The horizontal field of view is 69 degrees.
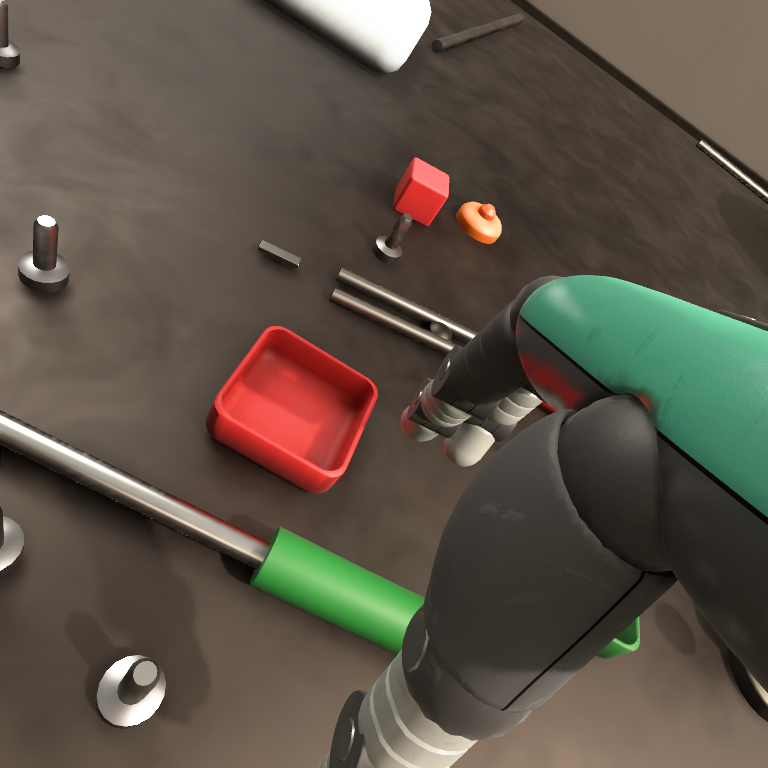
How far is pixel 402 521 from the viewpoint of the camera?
0.296 metres

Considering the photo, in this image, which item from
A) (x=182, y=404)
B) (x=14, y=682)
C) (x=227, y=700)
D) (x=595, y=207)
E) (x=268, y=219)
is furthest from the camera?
(x=595, y=207)

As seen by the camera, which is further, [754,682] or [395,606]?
[754,682]

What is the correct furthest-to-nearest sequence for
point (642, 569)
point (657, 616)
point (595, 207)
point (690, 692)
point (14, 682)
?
1. point (595, 207)
2. point (657, 616)
3. point (690, 692)
4. point (14, 682)
5. point (642, 569)

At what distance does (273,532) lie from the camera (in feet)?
0.851

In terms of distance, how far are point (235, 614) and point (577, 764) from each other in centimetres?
17.6

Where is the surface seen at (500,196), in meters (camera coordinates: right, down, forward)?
(0.120, -0.193, 0.578)

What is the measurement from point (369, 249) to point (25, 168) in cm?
21.8

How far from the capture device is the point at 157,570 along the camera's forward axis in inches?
8.95

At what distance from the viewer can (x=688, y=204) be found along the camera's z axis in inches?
34.57

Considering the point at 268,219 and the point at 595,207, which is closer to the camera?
the point at 268,219

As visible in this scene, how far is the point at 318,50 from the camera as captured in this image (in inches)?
22.65

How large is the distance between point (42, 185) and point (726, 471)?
14.01 inches

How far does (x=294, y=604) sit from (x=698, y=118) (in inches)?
53.78

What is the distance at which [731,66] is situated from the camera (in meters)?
1.124

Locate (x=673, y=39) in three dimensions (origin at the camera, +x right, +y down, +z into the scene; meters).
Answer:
(0.579, -0.689, 1.122)

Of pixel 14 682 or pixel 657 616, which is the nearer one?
pixel 14 682

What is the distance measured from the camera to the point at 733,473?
0.073m

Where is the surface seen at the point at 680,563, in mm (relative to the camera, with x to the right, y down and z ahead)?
(42, 26, 80)

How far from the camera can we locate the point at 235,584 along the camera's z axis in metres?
0.238

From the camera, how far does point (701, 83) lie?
3.794ft

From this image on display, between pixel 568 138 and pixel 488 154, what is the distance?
235 mm

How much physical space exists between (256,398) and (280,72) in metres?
0.365
